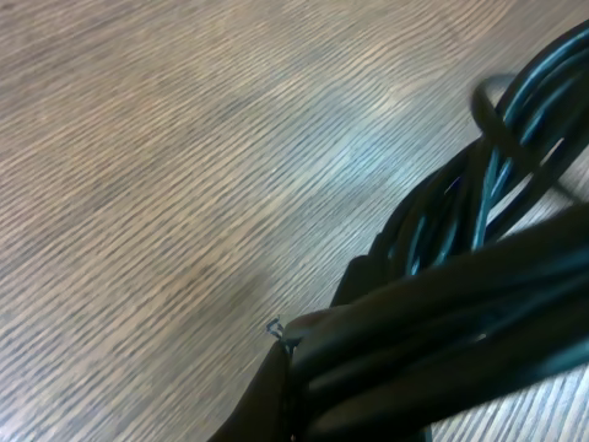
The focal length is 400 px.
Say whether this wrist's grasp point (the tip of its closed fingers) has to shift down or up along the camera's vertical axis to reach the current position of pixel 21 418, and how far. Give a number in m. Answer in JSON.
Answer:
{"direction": "down", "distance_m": 0.032}

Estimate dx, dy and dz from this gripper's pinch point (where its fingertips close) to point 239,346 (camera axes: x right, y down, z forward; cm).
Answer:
(-2.5, 1.8, 6.9)

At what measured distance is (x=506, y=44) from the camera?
26.4 centimetres

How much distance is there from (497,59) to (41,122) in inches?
10.35

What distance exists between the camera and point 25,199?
14.8cm

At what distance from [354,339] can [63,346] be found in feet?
0.39

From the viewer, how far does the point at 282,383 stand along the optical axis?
0.236ft

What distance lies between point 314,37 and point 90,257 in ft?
0.50

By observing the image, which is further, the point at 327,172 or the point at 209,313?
the point at 327,172

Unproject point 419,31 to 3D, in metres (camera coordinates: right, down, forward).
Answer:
(0.076, -0.115, 0.237)

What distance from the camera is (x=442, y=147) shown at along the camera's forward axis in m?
0.22

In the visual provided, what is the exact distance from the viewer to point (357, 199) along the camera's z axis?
0.20 m

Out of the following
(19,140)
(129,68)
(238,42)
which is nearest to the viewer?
(19,140)

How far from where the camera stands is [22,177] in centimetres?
15.0

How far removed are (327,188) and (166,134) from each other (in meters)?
0.08

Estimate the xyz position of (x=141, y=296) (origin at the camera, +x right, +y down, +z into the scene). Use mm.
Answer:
(-59, 29, 155)

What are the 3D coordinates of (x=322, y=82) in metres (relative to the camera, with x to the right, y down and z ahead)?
(0.014, -0.071, 0.205)

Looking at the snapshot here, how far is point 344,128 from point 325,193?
38 millimetres

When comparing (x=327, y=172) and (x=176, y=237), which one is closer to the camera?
(x=176, y=237)

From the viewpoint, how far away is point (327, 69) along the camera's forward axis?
0.21 meters

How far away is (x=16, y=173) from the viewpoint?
0.490 ft

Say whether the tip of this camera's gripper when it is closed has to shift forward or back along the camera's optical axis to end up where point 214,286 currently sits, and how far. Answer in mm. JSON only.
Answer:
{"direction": "forward", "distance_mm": 70}

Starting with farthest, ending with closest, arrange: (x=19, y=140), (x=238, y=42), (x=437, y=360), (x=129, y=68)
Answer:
(x=238, y=42)
(x=129, y=68)
(x=19, y=140)
(x=437, y=360)

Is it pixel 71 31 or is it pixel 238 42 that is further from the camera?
pixel 238 42

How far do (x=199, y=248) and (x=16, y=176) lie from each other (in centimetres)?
7.1

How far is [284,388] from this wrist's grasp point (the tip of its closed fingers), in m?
0.03

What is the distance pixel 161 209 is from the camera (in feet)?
0.54
